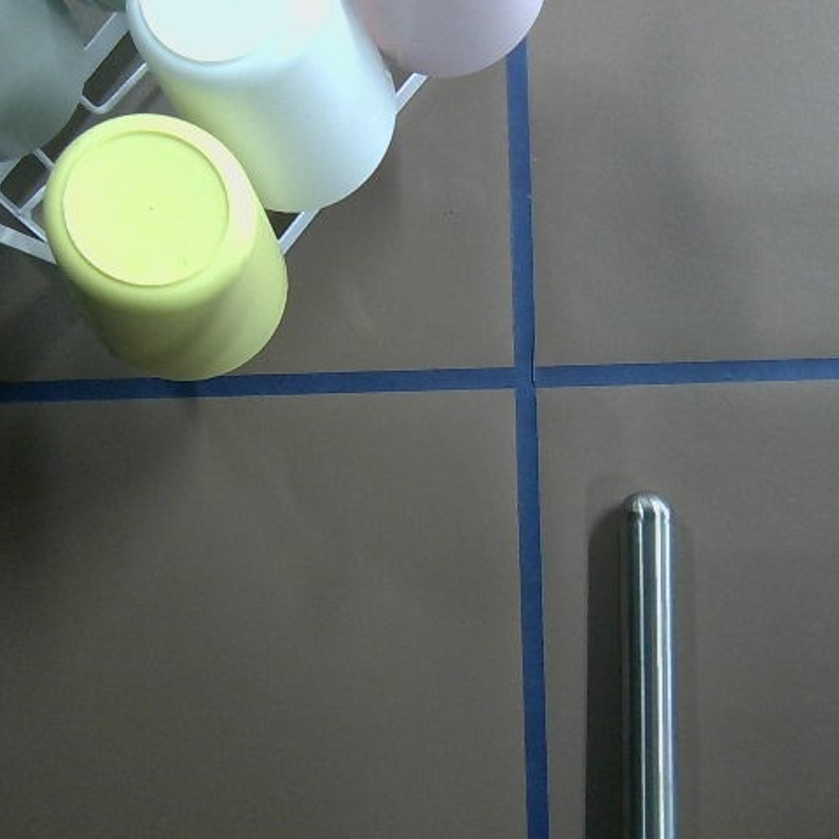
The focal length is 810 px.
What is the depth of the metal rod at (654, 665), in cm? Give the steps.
Physical size ≈ 2.0 cm
Edge pixels: (627, 666), (674, 665)
Apparent size = sqrt((674 - 627)^2 + (666 - 665)^2) = 47 px
Depth = focal length * physical size / apparent size = 810 * 2.0 / 47 = 34.5 cm
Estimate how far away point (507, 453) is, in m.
0.372
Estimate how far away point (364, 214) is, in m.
0.376
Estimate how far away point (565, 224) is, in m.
0.373
